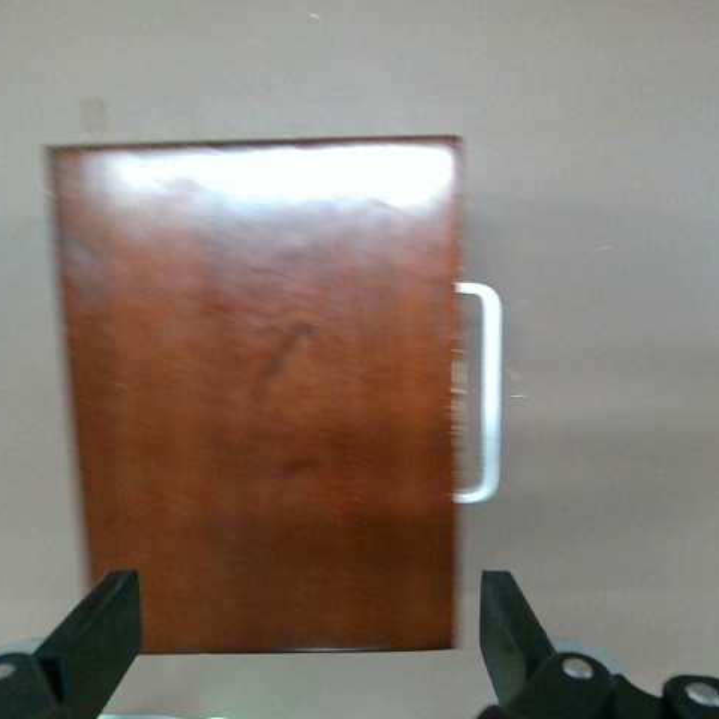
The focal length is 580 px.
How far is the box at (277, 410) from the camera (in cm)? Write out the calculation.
Real size ~ 33.9 cm
Edges: (272, 141), (283, 650)
Apparent size = sqrt((283 - 272)**2 + (650 - 141)**2) = 509 px
Depth = focal length * real size / apparent size = 580 * 33.9 / 509 = 38.6 cm
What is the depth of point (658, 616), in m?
0.617
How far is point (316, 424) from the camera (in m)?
0.379
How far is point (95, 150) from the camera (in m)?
0.356
